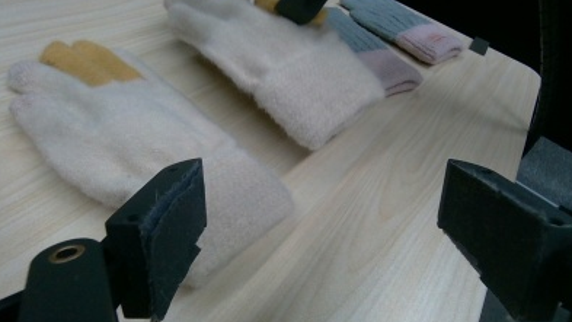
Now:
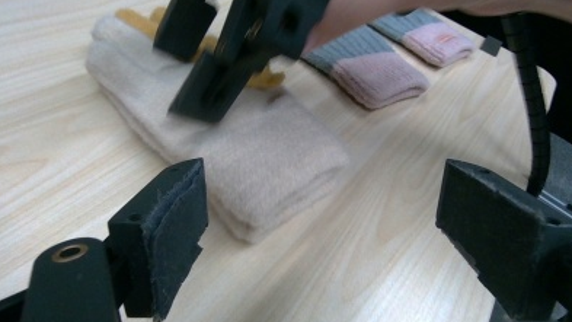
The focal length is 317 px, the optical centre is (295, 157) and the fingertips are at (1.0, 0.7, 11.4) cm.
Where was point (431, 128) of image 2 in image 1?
[425, 119]
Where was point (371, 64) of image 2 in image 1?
[367, 61]
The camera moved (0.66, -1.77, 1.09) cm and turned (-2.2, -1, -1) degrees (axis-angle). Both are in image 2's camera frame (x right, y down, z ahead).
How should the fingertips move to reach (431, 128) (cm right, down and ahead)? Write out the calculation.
Same point in image 1: (425, 119)
Lens distortion: small
Without the rotation = (425, 119) rotated by (2.2, 1, 1) degrees = (433, 109)
Parallax in y = 109 − 128 = -19 px
Pixels from centre = 109 − 157 = -48 px
Depth = (focal length × move down − pixels from centre × move ahead) / parallax = (317 × (-1.77) − (-48) × 1.09) / (-19) = (-561.09 − (-52.32)) / (-19) = -508.77 / (-19) = 26.8 cm
Right of the camera = (x − centre x) × depth / focal length = (431 − 295) × 26.8 / 317 = 11.5 cm
Down from the camera = (y − centre y) × depth / focal length = (128 − 157) × 26.8 / 317 = -2.5 cm
Offset = (right, down, depth) − fingertips = (11.5, -2.5, 26.8) − (1.0, 0.7, 11.4) = (10.5, -3.2, 15.4) cm
Between the fingers? no
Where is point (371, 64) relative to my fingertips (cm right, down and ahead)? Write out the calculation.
Same point in image 1: (367, 61)
Lens distortion: small
Without the rotation = (367, 61) rotated by (2.2, 1, 1) degrees = (376, 48)
Parallax in y = 48 − 64 = -16 px
Pixels from centre = 48 − 157 = -109 px
Depth = (focal length × move down − pixels from centre × move ahead) / parallax = (317 × (-1.77) − (-109) × 1.09) / (-16) = (-561.09 − (-118.81)) / (-16) = -442.28 / (-16) = 27.6 cm
Right of the camera = (x − centre x) × depth / focal length = (371 − 295) × 27.6 / 317 = 6.6 cm
Down from the camera = (y − centre y) × depth / focal length = (64 − 157) × 27.6 / 317 = -8.1 cm
Offset = (right, down, depth) − fingertips = (6.6, -8.1, 27.6) − (1.0, 0.7, 11.4) = (5.6, -8.8, 16.2) cm
Between the fingers? no
